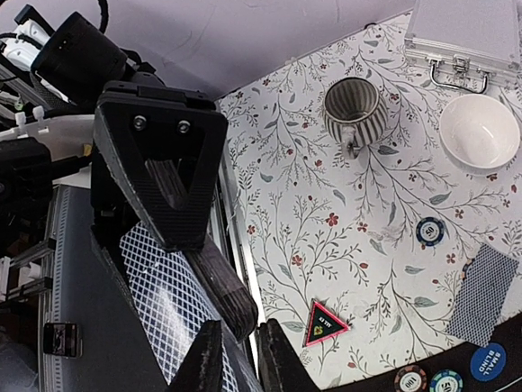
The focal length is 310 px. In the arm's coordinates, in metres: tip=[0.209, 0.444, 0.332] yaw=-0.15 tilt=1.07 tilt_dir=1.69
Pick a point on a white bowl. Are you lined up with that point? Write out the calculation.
White bowl: at (479, 128)
Going straight down, the gripper lands at: (352, 334)
Error right in the image: about 0.245 m
Error up in the image: about 0.224 m
Image right, in the arm's axes = (cos(yaw), sin(yaw)) = (cos(-0.15), sin(-0.15)) = (0.989, -0.149)
Image up, in the arm's axes = (-sin(yaw), cos(yaw)) = (0.149, 0.989)
Move = error right * image right + error up * image up = 0.245 * (0.989, -0.149) + 0.224 * (0.149, 0.989) = (0.276, 0.185) m
Goal = tip + move = (0.209, 0.444) + (0.276, 0.185) = (0.485, 0.629) m
Distance to move = sqrt(0.276^2 + 0.185^2) = 0.332 m
Lined up (within 0.02 m)? 0.332 >= 0.02, so no
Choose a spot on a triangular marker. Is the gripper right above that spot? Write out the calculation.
Triangular marker: at (325, 326)
Going straight down, the gripper lands at: (352, 334)
Error right in the image: about -0.035 m
Error up in the image: about 0.016 m
Image right, in the arm's axes = (cos(yaw), sin(yaw)) = (cos(-0.15), sin(-0.15)) = (0.989, -0.149)
Image up, in the arm's axes = (-sin(yaw), cos(yaw)) = (0.149, 0.989)
Move = error right * image right + error up * image up = -0.035 * (0.989, -0.149) + 0.016 * (0.149, 0.989) = (-0.032, 0.021) m
Goal = tip + move = (0.209, 0.444) + (-0.032, 0.021) = (0.177, 0.465) m
Distance to move = sqrt((-0.032)^2 + 0.021^2) = 0.038 m
Lined up (within 0.02 m)? 0.038 >= 0.02, so no
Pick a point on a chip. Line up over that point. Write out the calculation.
Chip: at (410, 378)
Going straight down, the gripper lands at: (352, 334)
Error right in the image: about 0.067 m
Error up in the image: about -0.070 m
Image right, in the arm's axes = (cos(yaw), sin(yaw)) = (cos(-0.15), sin(-0.15)) = (0.989, -0.149)
Image up, in the arm's axes = (-sin(yaw), cos(yaw)) = (0.149, 0.989)
Move = error right * image right + error up * image up = 0.067 * (0.989, -0.149) + (-0.070) * (0.149, 0.989) = (0.056, -0.079) m
Goal = tip + move = (0.209, 0.444) + (0.056, -0.079) = (0.265, 0.365) m
Distance to move = sqrt(0.056^2 + (-0.079)^2) = 0.097 m
Already lined up (within 0.02 m)? 0.097 >= 0.02, so no
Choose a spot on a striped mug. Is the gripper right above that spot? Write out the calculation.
Striped mug: at (355, 105)
Going straight down, the gripper lands at: (352, 334)
Error right in the image: about 0.072 m
Error up in the image: about 0.314 m
Image right, in the arm's axes = (cos(yaw), sin(yaw)) = (cos(-0.15), sin(-0.15)) = (0.989, -0.149)
Image up, in the arm's axes = (-sin(yaw), cos(yaw)) = (0.149, 0.989)
Move = error right * image right + error up * image up = 0.072 * (0.989, -0.149) + 0.314 * (0.149, 0.989) = (0.118, 0.300) m
Goal = tip + move = (0.209, 0.444) + (0.118, 0.300) = (0.327, 0.744) m
Distance to move = sqrt(0.118^2 + 0.300^2) = 0.322 m
Lined up (within 0.02 m)? 0.322 >= 0.02, so no
